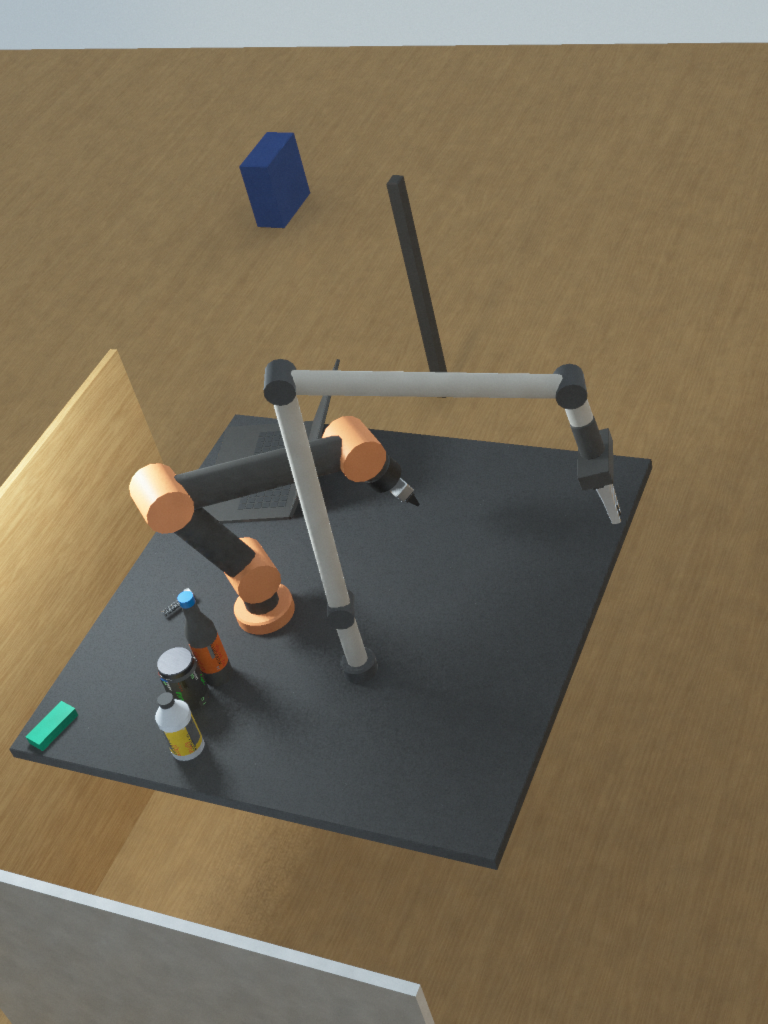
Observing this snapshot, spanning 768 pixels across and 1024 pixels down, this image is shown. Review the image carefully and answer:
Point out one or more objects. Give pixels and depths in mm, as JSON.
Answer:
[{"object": "bottle", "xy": [205, 642], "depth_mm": 2843}, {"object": "jar", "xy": [183, 677], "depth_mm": 2828}]

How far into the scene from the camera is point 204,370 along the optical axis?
17.649 ft

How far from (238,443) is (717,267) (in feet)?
7.907

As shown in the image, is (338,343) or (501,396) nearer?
(501,396)

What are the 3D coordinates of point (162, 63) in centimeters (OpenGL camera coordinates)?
(-111.5, 225.8, -739.8)

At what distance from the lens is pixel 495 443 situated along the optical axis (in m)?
3.291

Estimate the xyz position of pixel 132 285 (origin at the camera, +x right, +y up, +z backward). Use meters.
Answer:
(-1.012, 0.911, -5.912)

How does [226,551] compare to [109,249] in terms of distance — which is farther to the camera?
[109,249]

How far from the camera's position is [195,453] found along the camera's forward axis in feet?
16.512

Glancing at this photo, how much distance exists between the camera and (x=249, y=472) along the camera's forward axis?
9.162 feet

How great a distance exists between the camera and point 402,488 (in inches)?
116.17

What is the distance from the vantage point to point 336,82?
6.849m

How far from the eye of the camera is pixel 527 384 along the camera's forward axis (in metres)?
2.426

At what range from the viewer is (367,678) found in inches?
112.12

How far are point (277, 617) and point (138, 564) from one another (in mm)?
425

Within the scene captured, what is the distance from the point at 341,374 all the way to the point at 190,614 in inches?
26.07

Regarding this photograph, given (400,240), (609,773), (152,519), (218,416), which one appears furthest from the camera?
(218,416)

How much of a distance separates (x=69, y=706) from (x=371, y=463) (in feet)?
2.549
